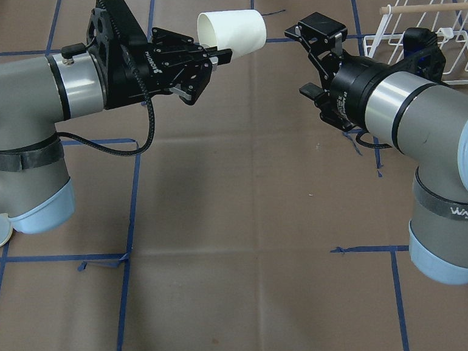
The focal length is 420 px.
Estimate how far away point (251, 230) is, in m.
0.802
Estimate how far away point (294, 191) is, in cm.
83.1
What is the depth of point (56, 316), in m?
0.760
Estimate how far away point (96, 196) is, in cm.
85.2
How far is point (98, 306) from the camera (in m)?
0.765
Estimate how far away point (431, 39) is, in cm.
46.8
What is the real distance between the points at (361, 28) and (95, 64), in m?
0.692
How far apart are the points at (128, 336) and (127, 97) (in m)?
0.460
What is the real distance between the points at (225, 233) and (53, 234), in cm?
33.5
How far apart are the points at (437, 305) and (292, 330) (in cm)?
25.6
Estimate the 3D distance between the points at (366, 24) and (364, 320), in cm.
63.8
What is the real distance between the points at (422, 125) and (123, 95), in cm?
32.7
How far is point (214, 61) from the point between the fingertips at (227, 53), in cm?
4.3
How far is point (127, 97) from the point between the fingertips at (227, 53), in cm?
16.3
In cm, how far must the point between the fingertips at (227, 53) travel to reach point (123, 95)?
16.7
